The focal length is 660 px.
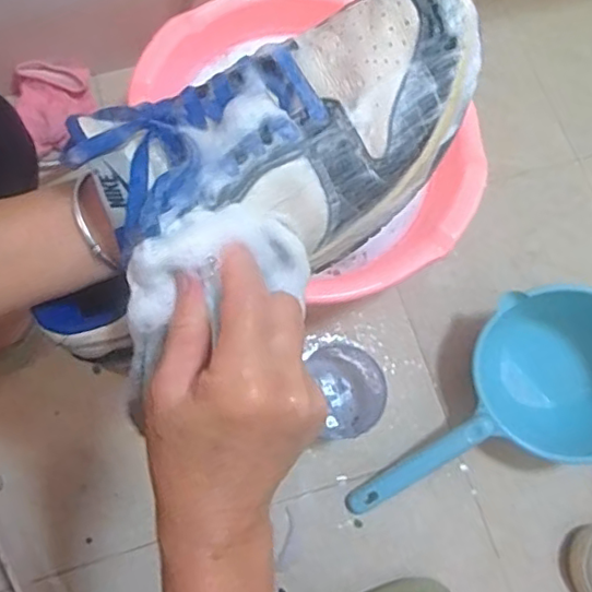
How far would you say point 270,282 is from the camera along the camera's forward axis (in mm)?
317

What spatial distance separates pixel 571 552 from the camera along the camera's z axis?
799 mm

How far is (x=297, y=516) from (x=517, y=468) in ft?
0.892

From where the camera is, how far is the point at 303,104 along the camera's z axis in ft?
1.026

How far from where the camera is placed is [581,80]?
0.958 meters

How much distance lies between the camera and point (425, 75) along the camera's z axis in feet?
1.018

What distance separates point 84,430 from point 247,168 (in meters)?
0.565

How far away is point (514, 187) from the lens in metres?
0.901

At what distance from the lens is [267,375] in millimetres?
270

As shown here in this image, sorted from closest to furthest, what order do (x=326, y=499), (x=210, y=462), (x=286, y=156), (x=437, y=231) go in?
1. (x=210, y=462)
2. (x=286, y=156)
3. (x=437, y=231)
4. (x=326, y=499)

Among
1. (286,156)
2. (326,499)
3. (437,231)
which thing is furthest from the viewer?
(326,499)

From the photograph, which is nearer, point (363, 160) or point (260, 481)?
point (260, 481)

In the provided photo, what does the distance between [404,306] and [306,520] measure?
29.0 cm

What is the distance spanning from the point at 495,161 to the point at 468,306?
0.203 meters

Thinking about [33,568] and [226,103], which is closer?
[226,103]

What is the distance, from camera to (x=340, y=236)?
337 millimetres

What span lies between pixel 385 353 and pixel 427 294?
0.098 m

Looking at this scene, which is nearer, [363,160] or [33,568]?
[363,160]

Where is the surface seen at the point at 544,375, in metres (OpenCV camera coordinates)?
(0.286, 0.090, 0.810)

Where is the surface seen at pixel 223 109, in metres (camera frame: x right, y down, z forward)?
(-0.035, -0.091, 0.312)

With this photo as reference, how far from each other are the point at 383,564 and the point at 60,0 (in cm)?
74.0

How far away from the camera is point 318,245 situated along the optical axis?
1.104ft

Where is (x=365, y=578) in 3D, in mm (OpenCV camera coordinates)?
(75, 314, 774)
